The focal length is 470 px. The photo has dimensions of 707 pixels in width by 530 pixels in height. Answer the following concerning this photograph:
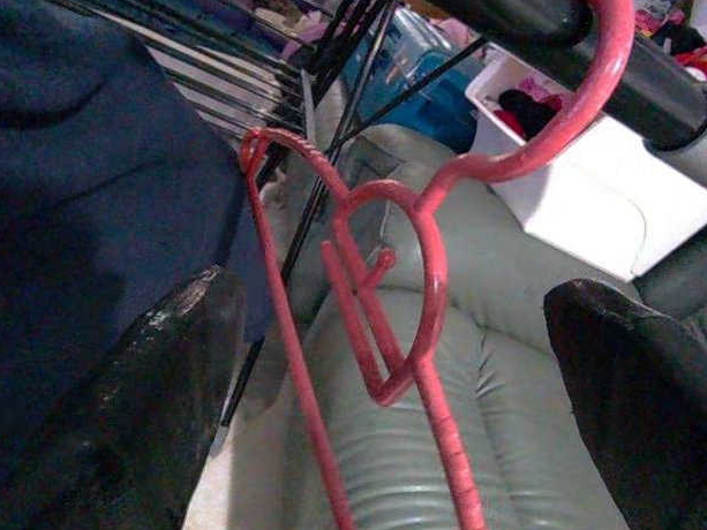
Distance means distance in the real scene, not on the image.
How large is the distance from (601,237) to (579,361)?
859 mm

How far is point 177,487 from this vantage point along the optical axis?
73 mm

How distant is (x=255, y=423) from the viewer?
89.9cm

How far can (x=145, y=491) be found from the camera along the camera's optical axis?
6.4cm

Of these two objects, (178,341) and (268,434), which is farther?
(268,434)

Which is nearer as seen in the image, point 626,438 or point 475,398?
point 626,438

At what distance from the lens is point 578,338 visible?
0.087 meters

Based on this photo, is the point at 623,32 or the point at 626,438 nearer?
the point at 626,438

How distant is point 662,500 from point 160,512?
7.3 centimetres

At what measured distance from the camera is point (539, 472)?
2.010ft

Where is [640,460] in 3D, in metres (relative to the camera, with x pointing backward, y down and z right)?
(-0.070, 0.030, 0.044)

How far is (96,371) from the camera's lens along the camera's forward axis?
6.7 cm

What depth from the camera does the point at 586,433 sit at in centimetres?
8.5

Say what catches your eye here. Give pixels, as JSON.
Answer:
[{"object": "red hanger", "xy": [414, 267]}]

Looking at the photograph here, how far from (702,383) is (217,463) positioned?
879 mm

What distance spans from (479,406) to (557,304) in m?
0.589

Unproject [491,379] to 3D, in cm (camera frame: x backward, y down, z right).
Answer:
(-70.0, 17.3, 20.8)

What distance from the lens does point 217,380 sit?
0.286 ft
